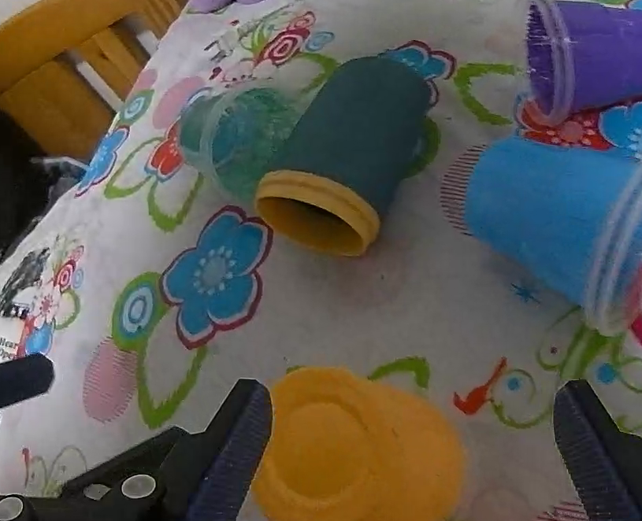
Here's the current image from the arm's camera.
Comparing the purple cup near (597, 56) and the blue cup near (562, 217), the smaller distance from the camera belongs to the blue cup.
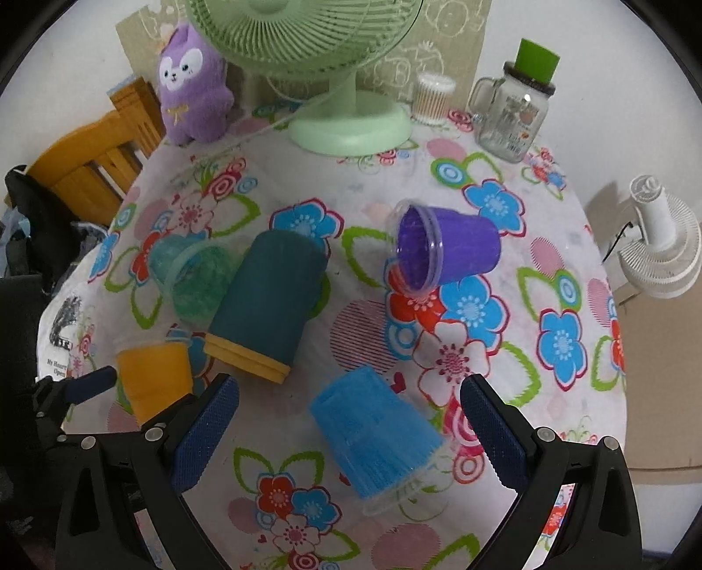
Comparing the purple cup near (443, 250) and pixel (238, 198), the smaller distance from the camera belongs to the purple cup near (443, 250).
